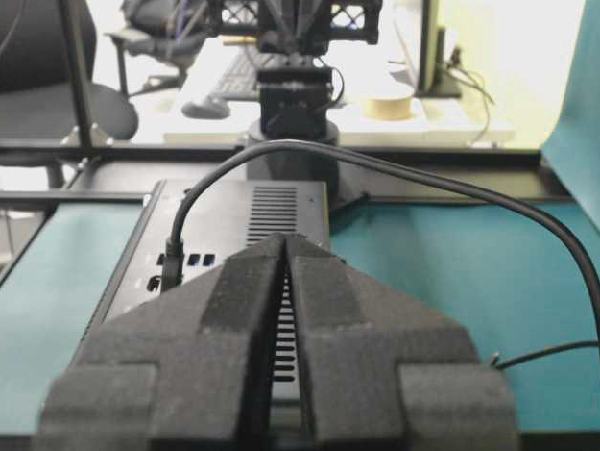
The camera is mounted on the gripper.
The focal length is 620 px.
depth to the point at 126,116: 55.5 inches.
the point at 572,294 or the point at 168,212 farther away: The point at 572,294.
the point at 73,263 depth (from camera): 23.1 inches.
